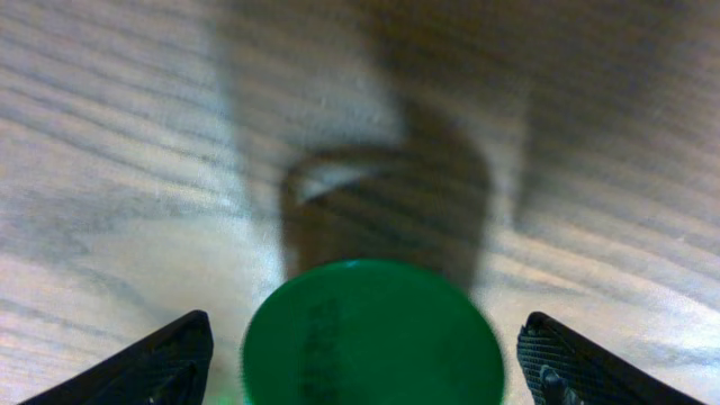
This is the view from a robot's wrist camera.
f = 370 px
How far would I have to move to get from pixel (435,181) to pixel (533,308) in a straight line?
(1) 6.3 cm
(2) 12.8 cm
(1)
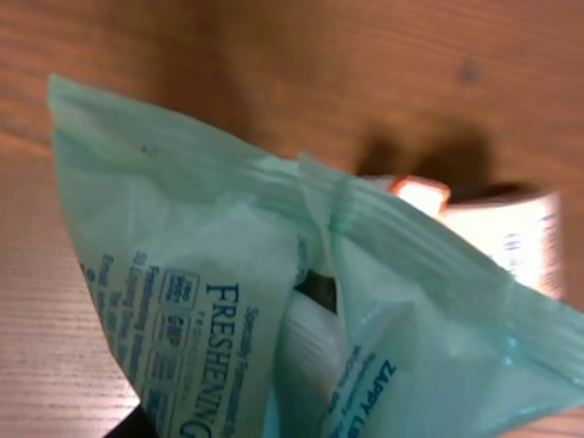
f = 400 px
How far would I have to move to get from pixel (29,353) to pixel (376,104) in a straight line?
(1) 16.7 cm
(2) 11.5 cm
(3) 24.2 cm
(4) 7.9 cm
(3)
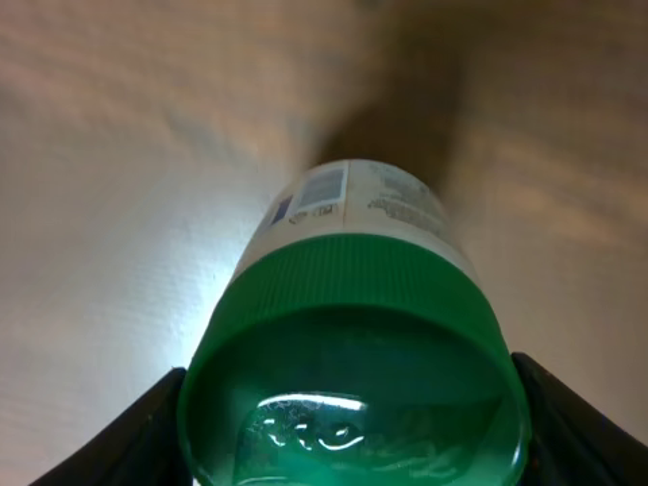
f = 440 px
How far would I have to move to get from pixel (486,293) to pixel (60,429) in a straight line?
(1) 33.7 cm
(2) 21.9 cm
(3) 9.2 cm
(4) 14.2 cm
(2)
